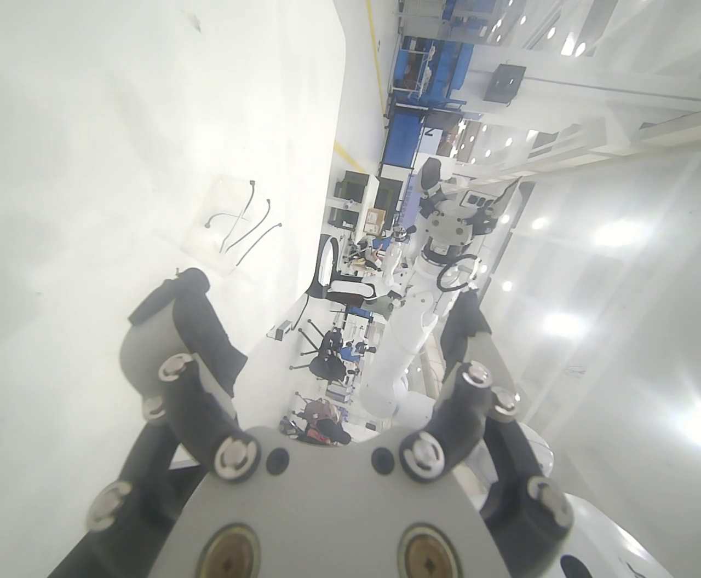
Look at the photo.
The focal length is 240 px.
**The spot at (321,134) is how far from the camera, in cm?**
52.8cm.

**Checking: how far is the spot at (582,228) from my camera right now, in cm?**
387.0cm.

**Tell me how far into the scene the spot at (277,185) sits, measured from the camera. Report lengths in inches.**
15.6in.

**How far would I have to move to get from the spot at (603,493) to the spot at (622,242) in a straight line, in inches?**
126.7in.

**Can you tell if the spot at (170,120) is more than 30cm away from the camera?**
Nope.

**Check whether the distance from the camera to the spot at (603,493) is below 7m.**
Yep.

